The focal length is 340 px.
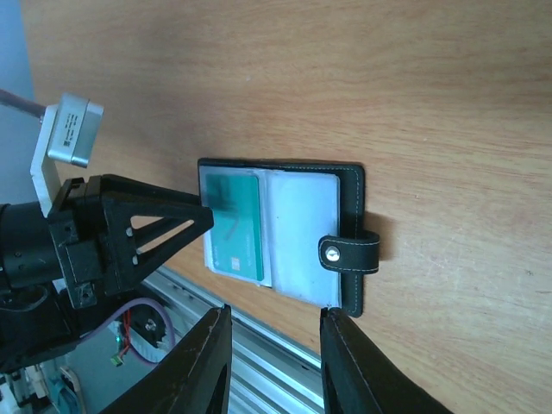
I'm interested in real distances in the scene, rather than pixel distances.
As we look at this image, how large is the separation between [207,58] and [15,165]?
0.506m

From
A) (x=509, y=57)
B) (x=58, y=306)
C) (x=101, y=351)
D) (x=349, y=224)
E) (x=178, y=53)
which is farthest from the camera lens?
(x=101, y=351)

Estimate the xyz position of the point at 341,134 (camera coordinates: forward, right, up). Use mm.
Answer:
(211, 42, 44)

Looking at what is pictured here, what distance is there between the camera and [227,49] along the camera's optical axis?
0.255 metres

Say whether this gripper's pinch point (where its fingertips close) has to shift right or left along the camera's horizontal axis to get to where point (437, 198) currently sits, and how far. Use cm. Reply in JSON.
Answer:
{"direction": "right", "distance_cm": 8.9}

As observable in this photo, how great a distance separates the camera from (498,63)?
15.4 cm

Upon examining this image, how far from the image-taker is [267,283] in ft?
0.880

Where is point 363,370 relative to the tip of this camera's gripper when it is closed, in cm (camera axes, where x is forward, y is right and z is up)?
(-3.4, 1.6, 0.4)

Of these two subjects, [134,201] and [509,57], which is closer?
[509,57]

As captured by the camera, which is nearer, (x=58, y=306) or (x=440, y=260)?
(x=440, y=260)

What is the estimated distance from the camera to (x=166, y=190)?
274mm

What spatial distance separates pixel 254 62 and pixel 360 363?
0.735 ft

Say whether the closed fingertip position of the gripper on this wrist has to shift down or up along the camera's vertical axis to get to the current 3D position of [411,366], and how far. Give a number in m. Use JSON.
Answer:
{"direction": "down", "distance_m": 0.071}

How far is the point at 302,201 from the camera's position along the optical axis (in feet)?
0.761

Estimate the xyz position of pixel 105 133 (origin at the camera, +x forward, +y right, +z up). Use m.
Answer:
(0.402, -0.200, 0.085)

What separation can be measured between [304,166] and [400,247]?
80 mm

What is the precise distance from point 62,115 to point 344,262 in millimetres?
189

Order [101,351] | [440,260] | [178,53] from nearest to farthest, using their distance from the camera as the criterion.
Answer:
[440,260] → [178,53] → [101,351]

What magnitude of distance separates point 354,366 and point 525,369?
0.170m

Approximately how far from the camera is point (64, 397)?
0.668 m

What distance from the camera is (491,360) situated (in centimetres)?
18.4

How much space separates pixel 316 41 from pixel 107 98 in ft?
0.908

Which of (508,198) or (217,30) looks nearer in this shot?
(508,198)

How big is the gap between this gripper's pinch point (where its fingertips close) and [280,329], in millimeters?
201

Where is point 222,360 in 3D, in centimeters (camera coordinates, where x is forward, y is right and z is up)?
(8.9, -1.3, -4.1)

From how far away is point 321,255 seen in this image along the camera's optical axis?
209 millimetres

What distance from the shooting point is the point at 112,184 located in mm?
258
